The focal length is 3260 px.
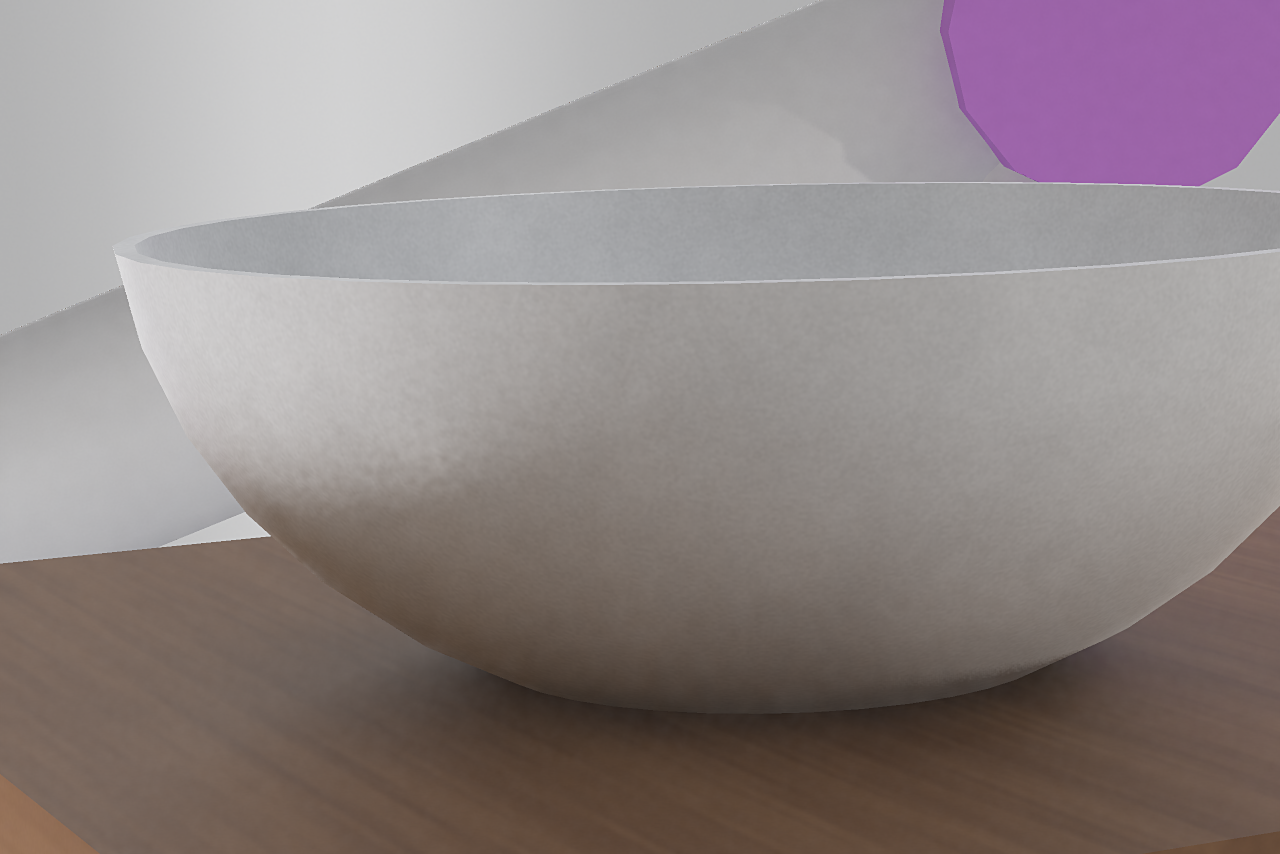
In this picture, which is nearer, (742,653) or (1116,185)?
(742,653)

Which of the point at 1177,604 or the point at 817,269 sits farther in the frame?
the point at 817,269

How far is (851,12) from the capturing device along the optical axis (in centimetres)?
97.2

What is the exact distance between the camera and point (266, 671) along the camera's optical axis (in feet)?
1.535

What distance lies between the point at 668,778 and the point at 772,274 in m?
0.166

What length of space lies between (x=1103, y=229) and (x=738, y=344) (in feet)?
0.546

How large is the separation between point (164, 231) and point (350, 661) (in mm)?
69

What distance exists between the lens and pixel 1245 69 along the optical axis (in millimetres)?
943

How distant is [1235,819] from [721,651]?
0.071 meters

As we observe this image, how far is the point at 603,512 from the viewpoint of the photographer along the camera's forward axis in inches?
15.37

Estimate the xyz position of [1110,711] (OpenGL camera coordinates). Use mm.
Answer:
(62, -37, -428)

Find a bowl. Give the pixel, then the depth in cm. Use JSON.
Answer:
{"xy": [739, 422], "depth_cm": 38.0}

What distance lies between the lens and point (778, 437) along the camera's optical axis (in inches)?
15.01

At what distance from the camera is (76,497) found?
0.970m

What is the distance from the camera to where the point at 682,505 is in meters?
0.388

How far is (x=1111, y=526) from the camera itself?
40.3 centimetres

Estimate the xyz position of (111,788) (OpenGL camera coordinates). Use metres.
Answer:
(-0.065, -0.044, -0.401)

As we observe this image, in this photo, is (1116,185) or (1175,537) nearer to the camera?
(1175,537)
